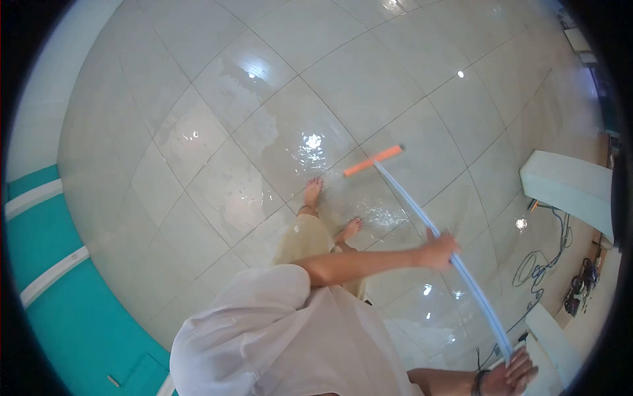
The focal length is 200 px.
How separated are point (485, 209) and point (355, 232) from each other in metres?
1.080

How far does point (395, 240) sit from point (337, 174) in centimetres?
58.8

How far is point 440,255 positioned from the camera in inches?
14.39

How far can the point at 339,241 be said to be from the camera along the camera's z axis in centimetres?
122.9

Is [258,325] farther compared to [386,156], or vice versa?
[386,156]

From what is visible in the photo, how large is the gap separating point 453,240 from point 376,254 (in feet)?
0.645

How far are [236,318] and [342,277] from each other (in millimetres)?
230

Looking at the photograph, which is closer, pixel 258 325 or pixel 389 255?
pixel 258 325

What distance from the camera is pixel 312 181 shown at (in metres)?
1.250

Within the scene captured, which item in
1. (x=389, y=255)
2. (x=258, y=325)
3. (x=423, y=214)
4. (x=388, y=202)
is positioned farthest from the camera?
(x=388, y=202)

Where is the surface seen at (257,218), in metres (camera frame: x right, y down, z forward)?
(-0.403, 0.121, 1.346)

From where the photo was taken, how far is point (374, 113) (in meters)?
1.085

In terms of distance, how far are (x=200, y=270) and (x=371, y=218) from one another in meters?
1.445

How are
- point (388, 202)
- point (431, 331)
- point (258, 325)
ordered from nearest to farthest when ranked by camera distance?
point (258, 325), point (388, 202), point (431, 331)

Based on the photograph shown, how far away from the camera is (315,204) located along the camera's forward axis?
4.150 feet

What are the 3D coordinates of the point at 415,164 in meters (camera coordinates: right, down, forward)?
(0.650, -0.238, 1.199)

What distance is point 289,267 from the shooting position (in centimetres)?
33.7

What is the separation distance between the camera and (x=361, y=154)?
3.913 ft

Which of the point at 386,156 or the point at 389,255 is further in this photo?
the point at 386,156

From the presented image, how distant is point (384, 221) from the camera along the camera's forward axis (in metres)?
1.291

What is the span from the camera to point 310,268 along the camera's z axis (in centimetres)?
35.9

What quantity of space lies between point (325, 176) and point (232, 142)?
2.148 feet

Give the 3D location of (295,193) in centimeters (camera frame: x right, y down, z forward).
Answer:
(-13.1, -4.5, 127.4)
